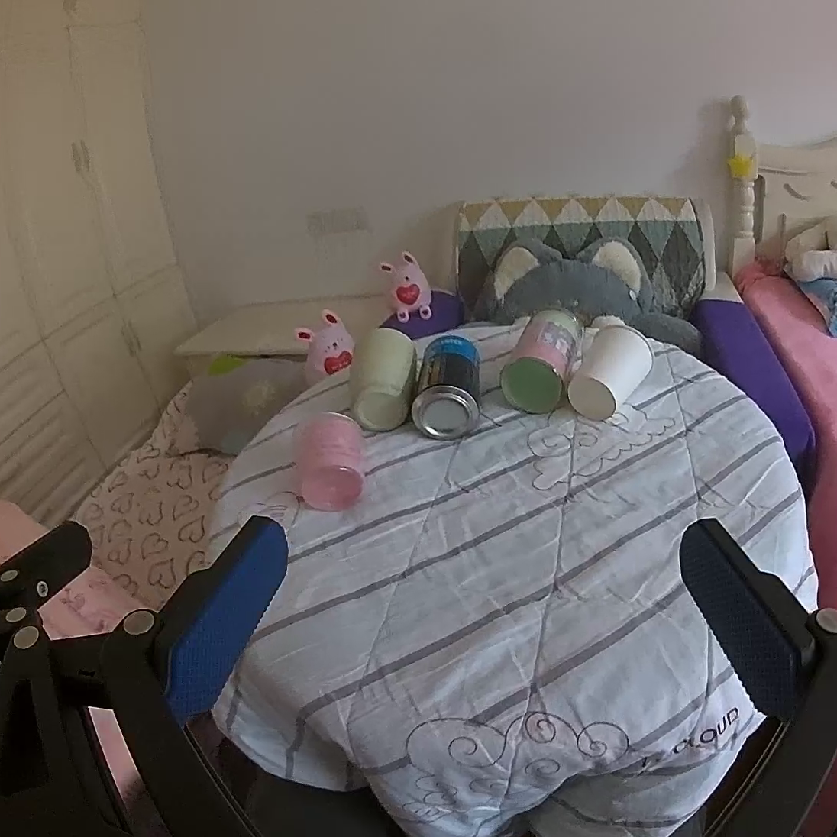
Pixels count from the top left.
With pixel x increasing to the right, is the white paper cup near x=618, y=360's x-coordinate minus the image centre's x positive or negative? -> positive
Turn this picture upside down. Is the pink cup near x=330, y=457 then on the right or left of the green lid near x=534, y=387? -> right
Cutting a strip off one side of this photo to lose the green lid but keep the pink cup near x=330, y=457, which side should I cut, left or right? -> right
